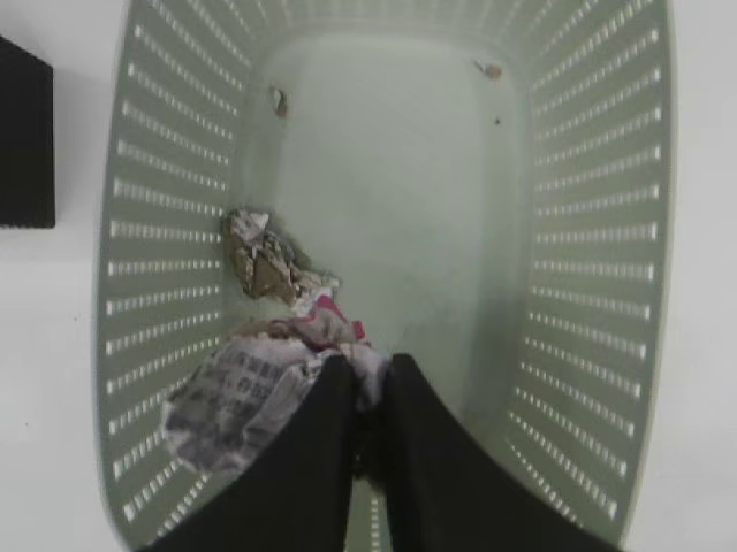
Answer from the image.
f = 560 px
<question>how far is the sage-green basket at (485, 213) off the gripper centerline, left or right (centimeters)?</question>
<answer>5.5 cm right or so.</answer>
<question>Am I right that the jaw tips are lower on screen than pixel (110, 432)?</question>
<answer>No.</answer>
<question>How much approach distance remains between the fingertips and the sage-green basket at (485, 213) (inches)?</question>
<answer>The sage-green basket at (485, 213): 5.1 in.</answer>
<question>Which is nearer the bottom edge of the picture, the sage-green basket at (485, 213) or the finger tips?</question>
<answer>The finger tips are nearer the bottom of the picture than the sage-green basket at (485, 213).</answer>
